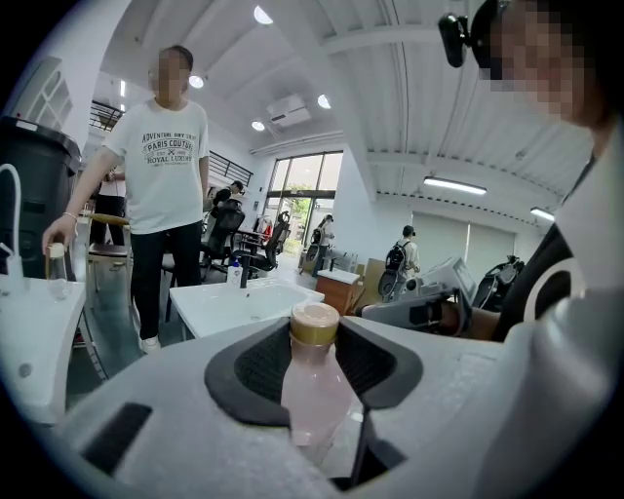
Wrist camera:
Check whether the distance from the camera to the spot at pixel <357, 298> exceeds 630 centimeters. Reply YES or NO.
NO
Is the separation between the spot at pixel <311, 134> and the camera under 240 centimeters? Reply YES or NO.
NO
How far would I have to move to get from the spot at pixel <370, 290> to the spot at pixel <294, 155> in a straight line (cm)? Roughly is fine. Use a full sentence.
The estimated distance from the spot at pixel <294, 155> to the spot at pixel <370, 290> is 642 centimeters.
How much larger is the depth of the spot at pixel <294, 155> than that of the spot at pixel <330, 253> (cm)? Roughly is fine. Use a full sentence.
Relative to the spot at pixel <330, 253>, the spot at pixel <294, 155> is further back by 175 centimeters.
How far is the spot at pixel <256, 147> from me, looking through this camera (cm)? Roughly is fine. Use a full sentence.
The picture puts the spot at pixel <256, 147> at a depth of 630 centimeters.
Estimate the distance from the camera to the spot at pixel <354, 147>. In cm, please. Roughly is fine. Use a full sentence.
From the viewpoint of this photo, the spot at pixel <354, 147> is 203 centimeters away.
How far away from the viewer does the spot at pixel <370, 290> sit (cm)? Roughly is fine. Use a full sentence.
The camera sees the spot at pixel <370, 290> at a depth of 395 centimeters.
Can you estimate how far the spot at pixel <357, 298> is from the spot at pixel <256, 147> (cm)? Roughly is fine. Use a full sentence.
The distance separating the spot at pixel <256, 147> and the spot at pixel <357, 298> is roughly 788 centimeters.
